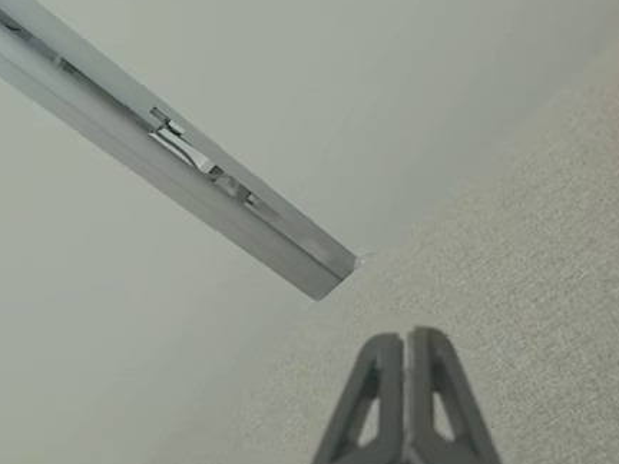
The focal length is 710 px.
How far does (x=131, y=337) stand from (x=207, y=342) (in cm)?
8.8

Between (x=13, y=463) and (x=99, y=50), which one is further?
(x=13, y=463)

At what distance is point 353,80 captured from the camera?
0.699 metres

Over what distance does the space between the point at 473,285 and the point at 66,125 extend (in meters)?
0.534

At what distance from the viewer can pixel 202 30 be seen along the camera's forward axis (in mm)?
690

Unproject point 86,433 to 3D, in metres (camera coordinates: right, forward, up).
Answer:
(-0.289, 0.941, -0.264)

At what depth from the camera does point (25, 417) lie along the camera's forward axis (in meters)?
0.933

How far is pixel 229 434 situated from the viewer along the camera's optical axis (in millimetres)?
431

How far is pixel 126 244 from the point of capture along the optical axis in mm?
798

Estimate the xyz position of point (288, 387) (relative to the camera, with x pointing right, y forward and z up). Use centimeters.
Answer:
(-1.2, 40.1, -8.9)

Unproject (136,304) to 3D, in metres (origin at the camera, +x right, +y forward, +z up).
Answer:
(-0.197, 0.836, -0.085)

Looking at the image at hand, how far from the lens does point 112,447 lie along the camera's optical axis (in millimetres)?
953

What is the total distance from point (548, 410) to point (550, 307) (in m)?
0.050

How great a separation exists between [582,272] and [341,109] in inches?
18.60

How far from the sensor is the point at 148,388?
0.900 meters

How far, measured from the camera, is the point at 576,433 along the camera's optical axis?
21.9 centimetres

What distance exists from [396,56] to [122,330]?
17.69 inches

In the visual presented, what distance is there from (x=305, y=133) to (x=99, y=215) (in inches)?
9.42

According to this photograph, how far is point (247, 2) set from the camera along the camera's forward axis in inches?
26.45
